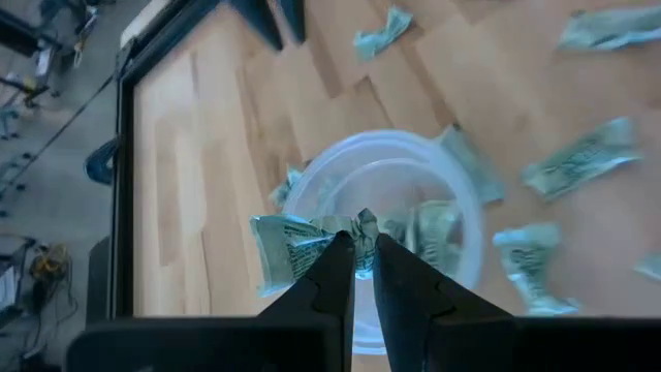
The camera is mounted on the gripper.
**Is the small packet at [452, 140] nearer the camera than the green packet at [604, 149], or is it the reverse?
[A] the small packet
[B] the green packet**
[B] the green packet

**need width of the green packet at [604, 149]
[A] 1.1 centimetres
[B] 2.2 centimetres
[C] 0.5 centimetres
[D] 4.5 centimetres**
[B] 2.2 centimetres

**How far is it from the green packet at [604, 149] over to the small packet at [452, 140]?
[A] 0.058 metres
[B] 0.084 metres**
[B] 0.084 metres

